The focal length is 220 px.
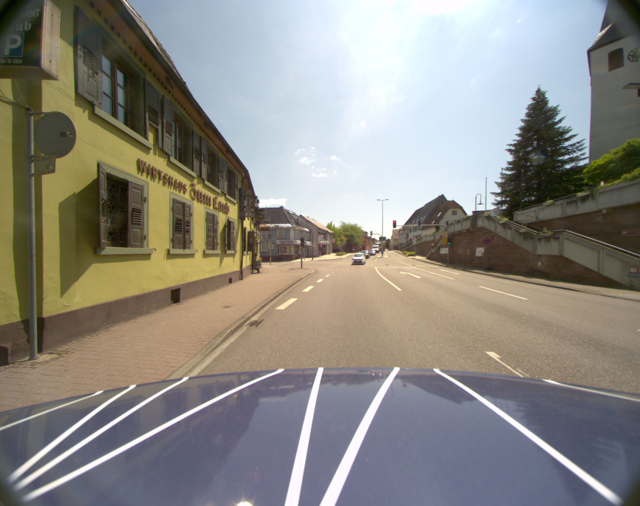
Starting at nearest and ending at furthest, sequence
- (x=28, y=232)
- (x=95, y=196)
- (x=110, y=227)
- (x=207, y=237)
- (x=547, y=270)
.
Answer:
1. (x=28, y=232)
2. (x=95, y=196)
3. (x=110, y=227)
4. (x=207, y=237)
5. (x=547, y=270)

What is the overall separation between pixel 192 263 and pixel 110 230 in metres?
2.89

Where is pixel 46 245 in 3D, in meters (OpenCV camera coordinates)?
(-3.94, -0.15, 3.23)

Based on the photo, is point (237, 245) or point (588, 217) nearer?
point (237, 245)

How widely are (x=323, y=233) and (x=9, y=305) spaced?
53845 mm

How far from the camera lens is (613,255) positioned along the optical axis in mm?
10047

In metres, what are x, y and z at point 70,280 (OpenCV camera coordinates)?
(-3.99, 0.39, 3.57)

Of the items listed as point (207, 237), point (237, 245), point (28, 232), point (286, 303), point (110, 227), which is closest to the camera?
point (28, 232)

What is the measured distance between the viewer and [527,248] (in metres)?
15.5

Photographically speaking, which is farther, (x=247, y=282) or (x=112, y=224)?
(x=247, y=282)

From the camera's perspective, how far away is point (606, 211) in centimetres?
1287

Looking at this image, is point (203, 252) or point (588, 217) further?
point (588, 217)

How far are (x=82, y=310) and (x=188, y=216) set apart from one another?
389cm

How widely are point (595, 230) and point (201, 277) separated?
71.8 feet

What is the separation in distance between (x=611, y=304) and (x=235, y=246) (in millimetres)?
14971

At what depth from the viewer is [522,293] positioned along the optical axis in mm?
9500

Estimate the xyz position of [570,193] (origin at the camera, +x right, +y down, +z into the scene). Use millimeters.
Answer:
(25140, -6267, 22653)

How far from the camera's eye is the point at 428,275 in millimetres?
16465

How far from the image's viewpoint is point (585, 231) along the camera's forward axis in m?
14.4

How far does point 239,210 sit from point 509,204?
27.5 metres

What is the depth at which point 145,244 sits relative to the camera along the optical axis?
5.19 meters

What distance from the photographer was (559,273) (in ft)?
42.8

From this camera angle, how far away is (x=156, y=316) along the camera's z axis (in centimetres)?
550
